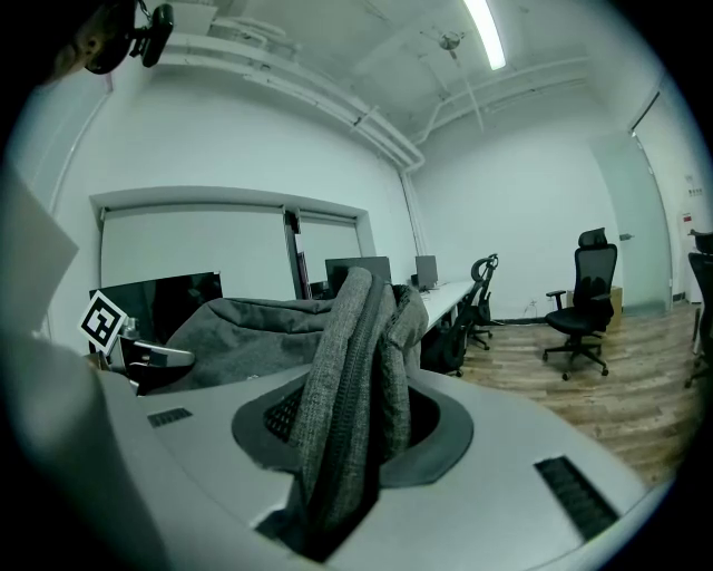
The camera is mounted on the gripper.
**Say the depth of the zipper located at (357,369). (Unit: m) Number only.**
0.07

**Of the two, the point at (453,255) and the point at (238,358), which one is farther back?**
point at (453,255)

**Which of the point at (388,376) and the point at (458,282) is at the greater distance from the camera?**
point at (458,282)

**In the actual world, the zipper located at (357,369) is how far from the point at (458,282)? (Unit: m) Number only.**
2.72

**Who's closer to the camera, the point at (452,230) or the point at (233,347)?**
point at (233,347)

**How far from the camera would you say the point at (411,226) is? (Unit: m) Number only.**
2.45

